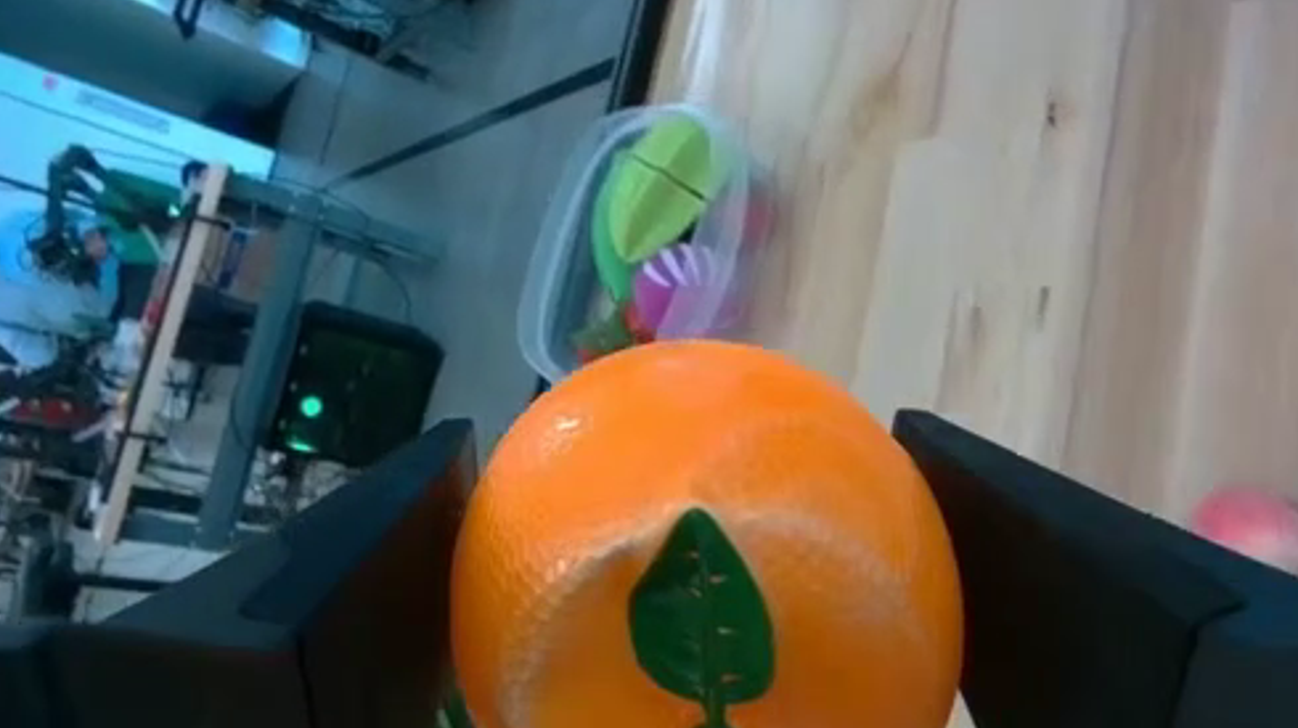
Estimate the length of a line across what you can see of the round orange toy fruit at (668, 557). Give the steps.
Actual span ≈ 4.6 cm
Edges: (456, 557), (952, 557)
Span in pixels = 952 − 456 = 496 px
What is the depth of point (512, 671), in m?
0.07
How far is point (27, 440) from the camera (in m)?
3.50
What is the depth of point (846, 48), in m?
0.44
